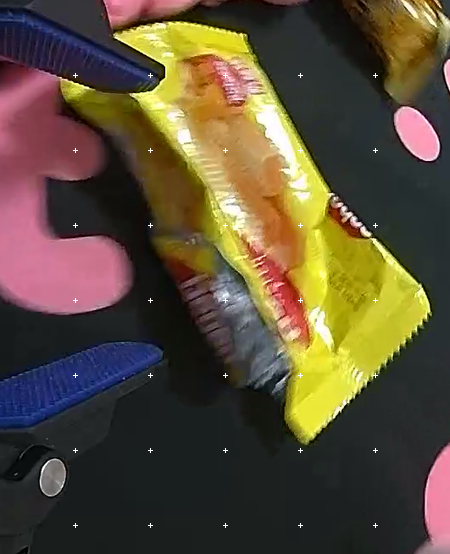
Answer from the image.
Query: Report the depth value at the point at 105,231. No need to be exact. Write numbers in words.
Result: Fourteen centimetres.
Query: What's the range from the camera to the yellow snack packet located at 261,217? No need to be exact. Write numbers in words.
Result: Fifteen centimetres.
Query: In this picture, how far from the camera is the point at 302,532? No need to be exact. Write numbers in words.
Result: Fourteen centimetres.
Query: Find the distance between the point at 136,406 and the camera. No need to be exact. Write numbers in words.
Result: Thirteen centimetres.
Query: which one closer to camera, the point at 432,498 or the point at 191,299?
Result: The point at 191,299.
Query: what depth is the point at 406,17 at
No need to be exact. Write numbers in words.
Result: Nineteen centimetres.
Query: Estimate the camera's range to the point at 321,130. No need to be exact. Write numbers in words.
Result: Eighteen centimetres.
